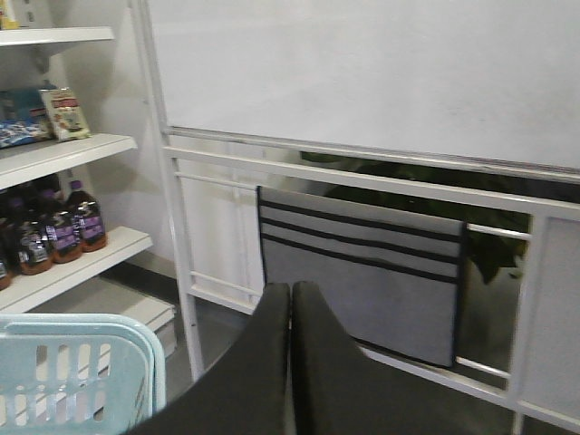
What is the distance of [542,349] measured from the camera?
0.72 meters

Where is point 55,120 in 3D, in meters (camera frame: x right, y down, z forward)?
(-0.642, -0.232, 1.256)

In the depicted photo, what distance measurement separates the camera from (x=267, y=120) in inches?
32.62

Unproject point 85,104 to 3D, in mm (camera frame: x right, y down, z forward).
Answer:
(-723, -359, 1621)

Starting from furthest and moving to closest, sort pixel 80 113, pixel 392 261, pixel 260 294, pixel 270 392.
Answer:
pixel 80 113
pixel 260 294
pixel 392 261
pixel 270 392

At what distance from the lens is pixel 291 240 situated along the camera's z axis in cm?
89.2

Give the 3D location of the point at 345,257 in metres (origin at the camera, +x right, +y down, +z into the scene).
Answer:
(0.109, 0.100, 0.835)

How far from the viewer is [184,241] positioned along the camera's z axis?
1100mm

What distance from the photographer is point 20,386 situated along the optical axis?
1.279 ft

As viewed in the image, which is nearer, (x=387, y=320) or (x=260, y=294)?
(x=387, y=320)

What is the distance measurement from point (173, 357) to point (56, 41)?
3.313ft

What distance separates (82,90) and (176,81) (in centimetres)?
86.4

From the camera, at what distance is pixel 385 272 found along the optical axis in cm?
80.0

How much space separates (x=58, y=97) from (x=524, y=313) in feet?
4.12

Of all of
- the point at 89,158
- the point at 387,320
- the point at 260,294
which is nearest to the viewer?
the point at 387,320

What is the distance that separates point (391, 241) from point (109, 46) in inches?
45.92

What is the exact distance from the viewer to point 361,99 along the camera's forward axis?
72.0cm

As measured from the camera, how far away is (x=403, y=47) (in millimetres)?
659

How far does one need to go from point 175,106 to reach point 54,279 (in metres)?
0.59

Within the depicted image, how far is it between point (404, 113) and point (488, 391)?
50.8cm

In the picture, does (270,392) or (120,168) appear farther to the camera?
(120,168)

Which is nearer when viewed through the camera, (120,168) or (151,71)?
(151,71)

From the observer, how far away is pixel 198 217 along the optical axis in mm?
1106
